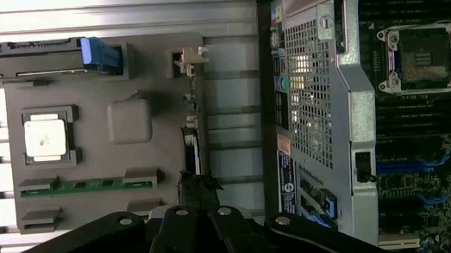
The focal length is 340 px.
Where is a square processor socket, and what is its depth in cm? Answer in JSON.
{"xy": [420, 50], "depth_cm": 36.5}
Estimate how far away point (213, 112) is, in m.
0.382
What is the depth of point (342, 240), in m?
0.092
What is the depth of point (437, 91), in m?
0.367
